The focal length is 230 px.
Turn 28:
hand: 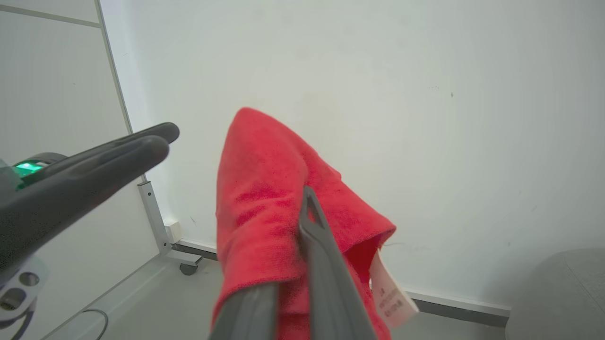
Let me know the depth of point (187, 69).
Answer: Somewhere near 68.1 cm.
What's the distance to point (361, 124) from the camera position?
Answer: Roughly 54.4 cm.
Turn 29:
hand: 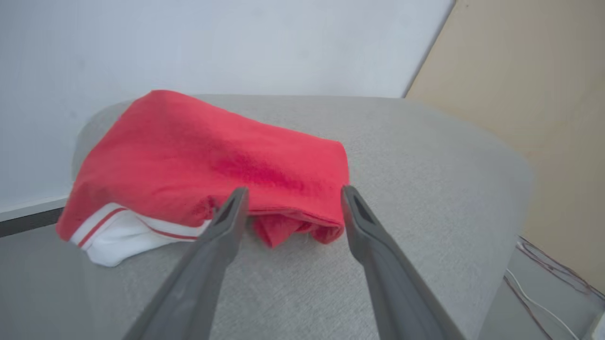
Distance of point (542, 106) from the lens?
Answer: Approximately 64.6 cm.
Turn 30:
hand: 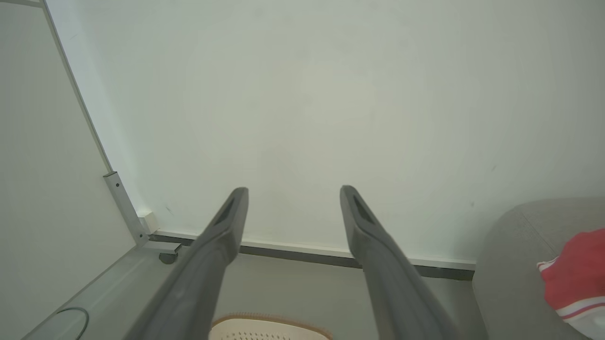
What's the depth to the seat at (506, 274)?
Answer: It's roughly 36.7 cm from the lens.
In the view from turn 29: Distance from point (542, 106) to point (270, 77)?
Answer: Best guess: 79.3 cm.
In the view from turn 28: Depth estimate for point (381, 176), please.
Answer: Approximately 56.3 cm.
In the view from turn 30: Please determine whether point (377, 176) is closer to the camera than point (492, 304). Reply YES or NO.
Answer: NO
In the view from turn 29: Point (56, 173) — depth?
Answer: It's roughly 43.8 cm from the lens.
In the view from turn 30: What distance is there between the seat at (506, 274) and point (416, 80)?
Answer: About 38.9 cm apart.
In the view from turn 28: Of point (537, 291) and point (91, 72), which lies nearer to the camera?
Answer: The closer one is point (537, 291).
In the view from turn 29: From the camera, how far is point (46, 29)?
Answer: Somewhere near 31.4 cm.
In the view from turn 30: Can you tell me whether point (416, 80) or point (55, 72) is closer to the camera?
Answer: I'd say point (416, 80).
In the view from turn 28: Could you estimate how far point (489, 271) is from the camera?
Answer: Point (489, 271) sits about 53.3 cm away.
